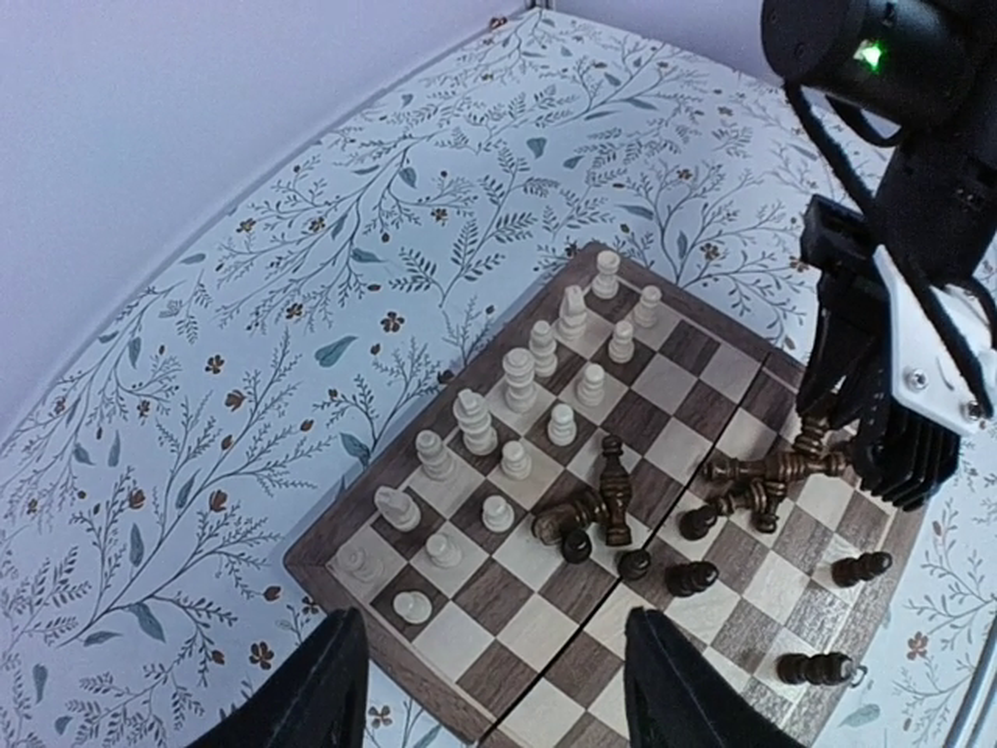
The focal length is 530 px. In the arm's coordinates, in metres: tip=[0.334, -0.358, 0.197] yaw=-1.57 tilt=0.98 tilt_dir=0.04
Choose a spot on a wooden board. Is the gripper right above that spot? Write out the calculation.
Wooden board: at (514, 663)
Going straight down, the gripper lands at: (520, 643)
Gap right in the picture ~ -0.003 m
Gap up in the picture ~ -0.010 m
Picture right, in the arm's axes = (cos(yaw), sin(yaw)) = (cos(-1.57), sin(-1.57)) = (0.001, -1.000)
Picture up, in the arm's axes = (-sin(yaw), cos(yaw)) = (1.000, 0.001)
Move = gap right * picture right + gap up * picture up = -0.003 * (0.001, -1.000) + (-0.010) * (1.000, 0.001) = (-0.010, 0.003) m
Goal = tip + move = (0.334, -0.358) + (-0.010, 0.003) = (0.324, -0.355) m
Distance to move = sqrt((-0.010)**2 + 0.003**2) = 0.010 m
Lined up (within 0.02 m)? 0.010 < 0.02, so yes
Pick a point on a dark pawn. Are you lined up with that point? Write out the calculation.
Dark pawn: at (866, 568)
Going straight down, the gripper lands at: (520, 643)
Gap right in the picture ~ 0.173 m
Gap up in the picture ~ 0.015 m
Picture right, in the arm's axes = (cos(yaw), sin(yaw)) = (cos(-1.57), sin(-1.57)) = (0.001, -1.000)
Picture up, in the arm's axes = (-sin(yaw), cos(yaw)) = (1.000, 0.001)
Move = gap right * picture right + gap up * picture up = 0.173 * (0.001, -1.000) + 0.015 * (1.000, 0.001) = (0.015, -0.173) m
Goal = tip + move = (0.334, -0.358) + (0.015, -0.173) = (0.349, -0.531) m
Distance to move = sqrt(0.015**2 + (-0.173)**2) = 0.174 m
Lined up (within 0.02 m)? 0.174 >= 0.02, so no
